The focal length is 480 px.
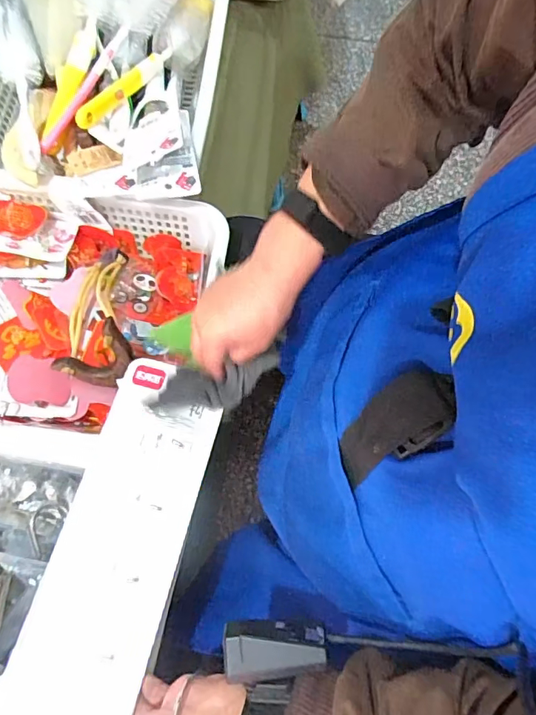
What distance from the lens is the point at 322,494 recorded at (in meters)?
0.36

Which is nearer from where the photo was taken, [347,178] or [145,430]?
[347,178]

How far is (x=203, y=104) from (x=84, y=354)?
61.7 centimetres

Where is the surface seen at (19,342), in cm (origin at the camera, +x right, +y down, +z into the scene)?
(-28.0, -1.6, 55.4)

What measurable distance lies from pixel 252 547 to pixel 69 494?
19.4cm

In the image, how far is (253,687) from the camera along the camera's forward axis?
31.7 cm

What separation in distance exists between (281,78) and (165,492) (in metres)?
0.95

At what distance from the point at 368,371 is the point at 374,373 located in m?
0.01

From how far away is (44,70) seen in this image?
0.64 meters

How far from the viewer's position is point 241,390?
0.48 m

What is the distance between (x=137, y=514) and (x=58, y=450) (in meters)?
0.11

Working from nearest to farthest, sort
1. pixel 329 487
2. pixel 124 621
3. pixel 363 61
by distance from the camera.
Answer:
pixel 329 487, pixel 124 621, pixel 363 61

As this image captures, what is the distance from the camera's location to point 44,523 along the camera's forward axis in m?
0.49

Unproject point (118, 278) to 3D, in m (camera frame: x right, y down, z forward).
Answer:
(-0.182, -0.097, 0.597)

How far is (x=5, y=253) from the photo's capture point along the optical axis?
1.811 feet

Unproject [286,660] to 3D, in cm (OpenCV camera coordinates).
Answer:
(1.3, 19.8, 31.1)

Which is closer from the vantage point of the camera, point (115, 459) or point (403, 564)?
point (403, 564)

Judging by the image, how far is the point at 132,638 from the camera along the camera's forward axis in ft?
1.27

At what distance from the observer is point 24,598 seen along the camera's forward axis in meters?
0.47

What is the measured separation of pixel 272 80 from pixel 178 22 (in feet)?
1.40

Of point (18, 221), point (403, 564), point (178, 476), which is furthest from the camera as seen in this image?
point (18, 221)

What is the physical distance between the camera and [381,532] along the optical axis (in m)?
0.30

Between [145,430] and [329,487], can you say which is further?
[145,430]
